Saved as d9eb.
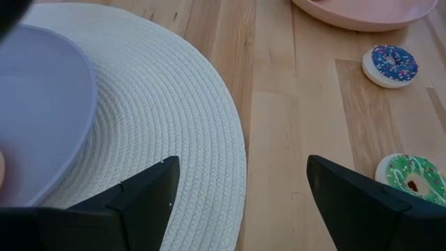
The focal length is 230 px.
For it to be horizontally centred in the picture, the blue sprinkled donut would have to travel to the left.
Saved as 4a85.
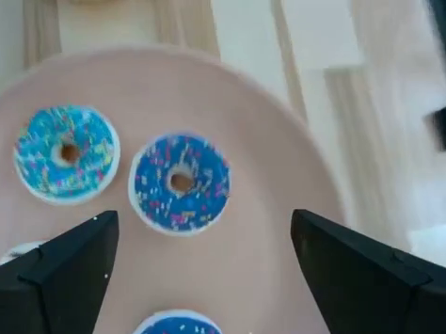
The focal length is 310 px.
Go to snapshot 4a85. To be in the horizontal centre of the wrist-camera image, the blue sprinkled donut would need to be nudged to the right.
